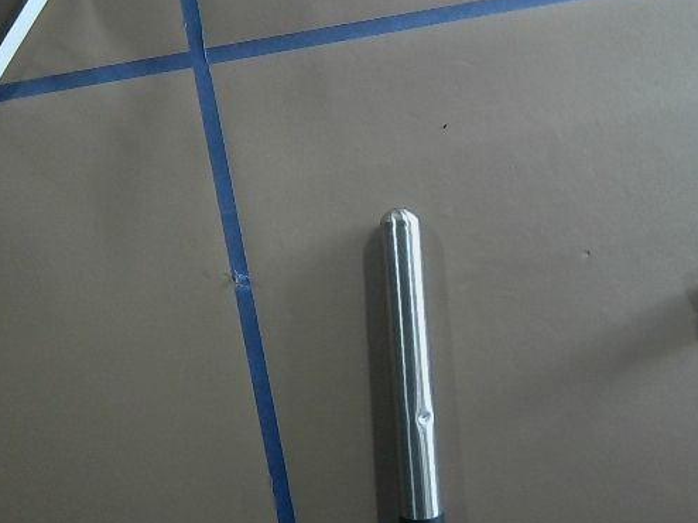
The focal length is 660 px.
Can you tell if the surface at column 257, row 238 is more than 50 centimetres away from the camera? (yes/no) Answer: No
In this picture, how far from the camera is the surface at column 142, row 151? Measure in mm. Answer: 390 millimetres
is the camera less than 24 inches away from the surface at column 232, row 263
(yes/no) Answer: Yes
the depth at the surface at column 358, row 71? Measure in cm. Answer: 39.3 centimetres
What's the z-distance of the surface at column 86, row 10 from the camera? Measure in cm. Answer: 39.1 centimetres
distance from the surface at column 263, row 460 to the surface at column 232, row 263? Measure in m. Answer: 0.116 metres
